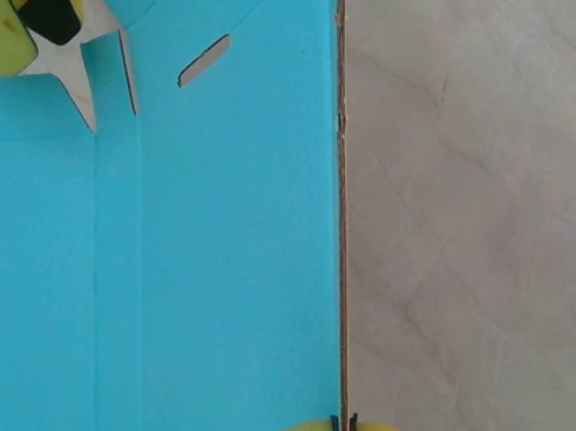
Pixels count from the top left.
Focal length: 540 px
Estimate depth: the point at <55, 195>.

251 mm

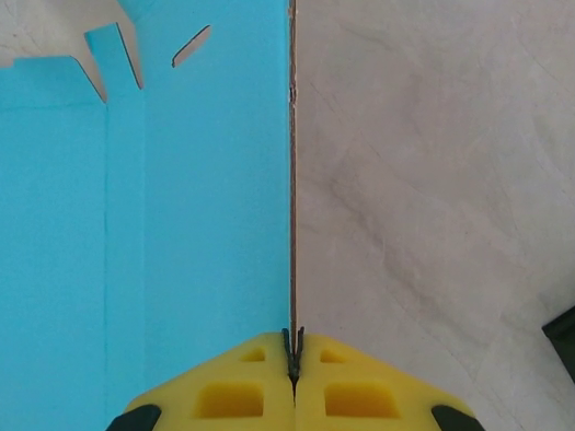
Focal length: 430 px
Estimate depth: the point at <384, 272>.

286 mm

